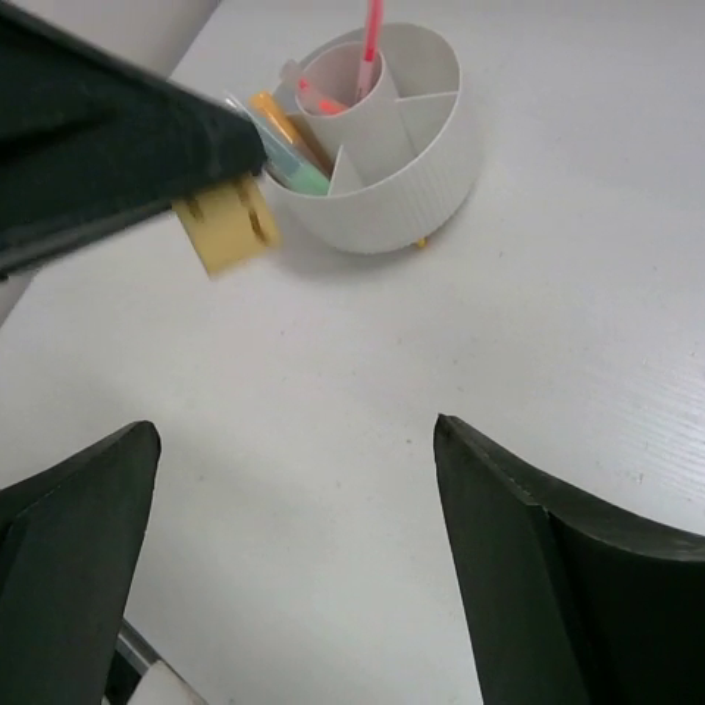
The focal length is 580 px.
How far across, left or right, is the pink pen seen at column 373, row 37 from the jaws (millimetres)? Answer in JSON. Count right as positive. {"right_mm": 43}
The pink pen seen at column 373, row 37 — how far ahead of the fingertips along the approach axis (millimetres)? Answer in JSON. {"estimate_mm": 298}
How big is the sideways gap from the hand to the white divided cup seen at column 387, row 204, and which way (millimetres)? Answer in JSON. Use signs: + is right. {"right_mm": 52}
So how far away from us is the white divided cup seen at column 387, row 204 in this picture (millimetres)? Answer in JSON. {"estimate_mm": 373}
